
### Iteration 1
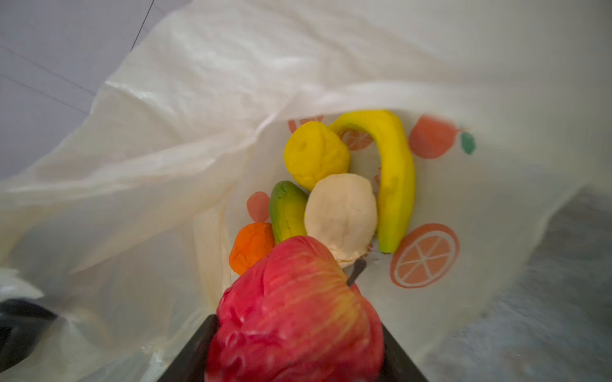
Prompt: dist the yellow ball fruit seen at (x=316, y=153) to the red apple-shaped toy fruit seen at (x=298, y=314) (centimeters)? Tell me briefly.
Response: I get 16.6 cm.

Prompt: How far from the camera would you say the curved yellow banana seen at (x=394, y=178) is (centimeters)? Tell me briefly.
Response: Somewhere near 18.6 cm.

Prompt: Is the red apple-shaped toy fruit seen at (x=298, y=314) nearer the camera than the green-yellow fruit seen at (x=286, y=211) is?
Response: Yes

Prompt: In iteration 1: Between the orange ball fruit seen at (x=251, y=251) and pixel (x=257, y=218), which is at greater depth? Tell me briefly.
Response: I think pixel (x=257, y=218).

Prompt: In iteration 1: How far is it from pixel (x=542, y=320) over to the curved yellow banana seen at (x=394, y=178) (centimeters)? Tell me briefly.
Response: That's roughly 13.1 cm.


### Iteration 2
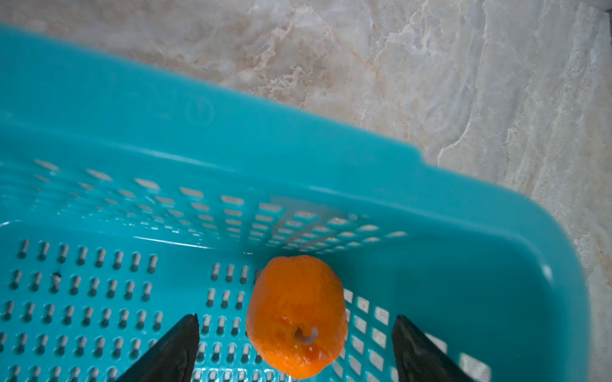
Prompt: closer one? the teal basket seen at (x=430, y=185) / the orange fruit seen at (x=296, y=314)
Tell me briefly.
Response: The teal basket is in front.

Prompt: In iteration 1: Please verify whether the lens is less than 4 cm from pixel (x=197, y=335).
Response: No

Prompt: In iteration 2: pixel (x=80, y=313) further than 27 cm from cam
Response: No

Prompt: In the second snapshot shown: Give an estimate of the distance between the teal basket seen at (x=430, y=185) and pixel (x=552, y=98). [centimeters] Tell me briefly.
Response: roughly 28.3 cm

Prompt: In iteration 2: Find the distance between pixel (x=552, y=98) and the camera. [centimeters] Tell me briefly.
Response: Somewhere near 21.1 cm.

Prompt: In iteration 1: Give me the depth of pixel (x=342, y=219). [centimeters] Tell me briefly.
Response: Around 18.0 cm.

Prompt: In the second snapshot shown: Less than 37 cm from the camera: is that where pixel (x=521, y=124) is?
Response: Yes

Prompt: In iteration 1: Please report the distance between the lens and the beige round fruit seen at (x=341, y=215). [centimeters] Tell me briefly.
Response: It's roughly 18.1 cm from the lens.

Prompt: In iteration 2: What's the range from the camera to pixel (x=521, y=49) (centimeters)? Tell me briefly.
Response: 20.4 cm, roughly.

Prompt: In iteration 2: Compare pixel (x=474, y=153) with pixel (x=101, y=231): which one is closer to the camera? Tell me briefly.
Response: That would be pixel (x=101, y=231).

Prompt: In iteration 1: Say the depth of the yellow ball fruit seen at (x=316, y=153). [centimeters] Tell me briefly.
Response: Its depth is about 21.3 cm.

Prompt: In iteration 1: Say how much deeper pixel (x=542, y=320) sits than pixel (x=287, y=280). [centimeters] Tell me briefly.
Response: My estimate is 6.9 cm.

